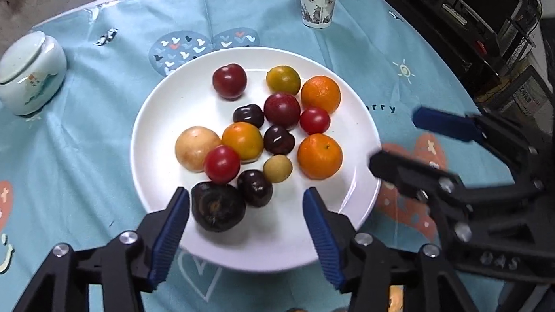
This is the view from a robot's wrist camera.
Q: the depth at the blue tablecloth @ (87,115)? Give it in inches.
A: Approximately 11 in.
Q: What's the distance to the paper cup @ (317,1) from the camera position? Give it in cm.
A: Somewhere near 34 cm.
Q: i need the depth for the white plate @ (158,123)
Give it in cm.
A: The white plate @ (158,123) sits about 25 cm away.
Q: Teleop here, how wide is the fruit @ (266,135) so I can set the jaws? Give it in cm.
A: That'd be about 3 cm.
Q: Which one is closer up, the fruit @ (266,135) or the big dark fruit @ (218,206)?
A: That's the big dark fruit.
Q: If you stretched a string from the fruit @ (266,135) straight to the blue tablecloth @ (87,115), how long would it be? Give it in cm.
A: It comes to 23 cm.
